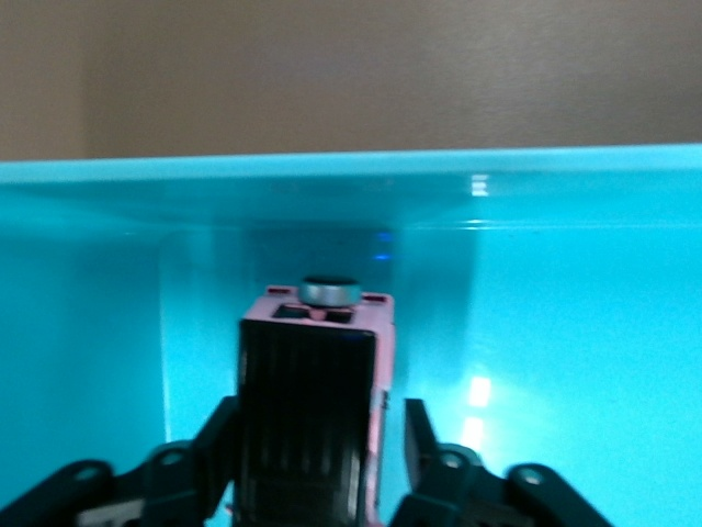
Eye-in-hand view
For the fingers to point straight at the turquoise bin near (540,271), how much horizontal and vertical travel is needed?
Shift it 0.088 m to the right and 0.055 m up.

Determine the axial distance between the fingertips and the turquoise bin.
Close to 0.017 m.

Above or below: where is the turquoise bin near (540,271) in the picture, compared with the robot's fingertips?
In the picture, the turquoise bin near (540,271) is above the robot's fingertips.

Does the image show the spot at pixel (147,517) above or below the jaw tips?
The spot at pixel (147,517) appears below the jaw tips in the image.

